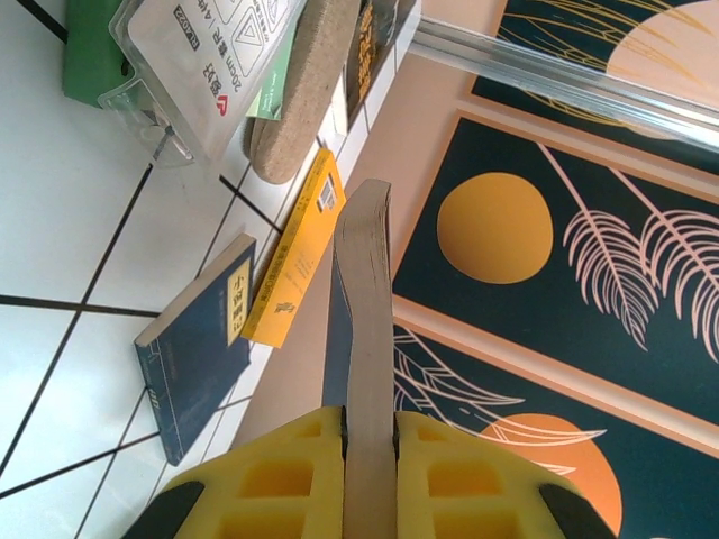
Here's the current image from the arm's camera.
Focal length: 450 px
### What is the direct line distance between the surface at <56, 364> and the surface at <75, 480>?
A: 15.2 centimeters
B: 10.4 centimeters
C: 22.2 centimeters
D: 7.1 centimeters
B

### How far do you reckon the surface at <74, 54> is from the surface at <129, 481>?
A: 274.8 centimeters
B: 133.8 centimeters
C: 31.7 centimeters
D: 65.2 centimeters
C

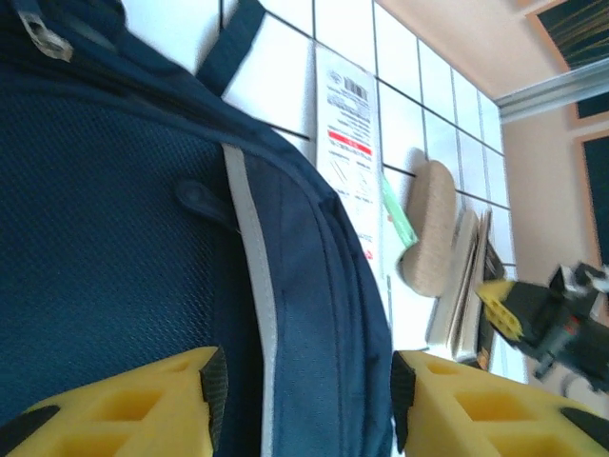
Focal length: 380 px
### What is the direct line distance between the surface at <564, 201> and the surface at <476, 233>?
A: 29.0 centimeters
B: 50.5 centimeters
A

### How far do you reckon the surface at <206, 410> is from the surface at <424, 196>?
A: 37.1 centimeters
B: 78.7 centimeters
A

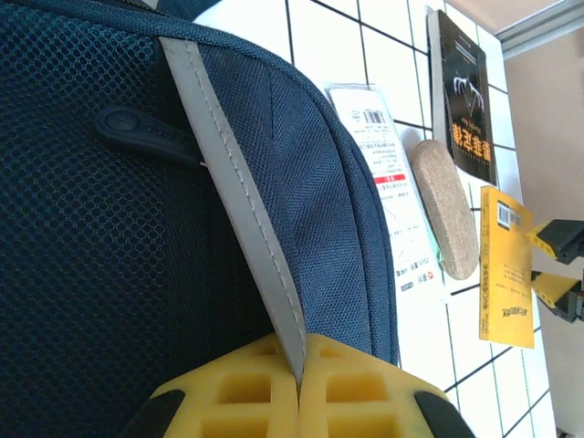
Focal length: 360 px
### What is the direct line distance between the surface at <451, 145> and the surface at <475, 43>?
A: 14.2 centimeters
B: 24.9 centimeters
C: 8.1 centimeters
B

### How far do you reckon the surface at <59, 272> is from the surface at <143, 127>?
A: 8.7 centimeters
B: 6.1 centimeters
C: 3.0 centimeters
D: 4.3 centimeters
D

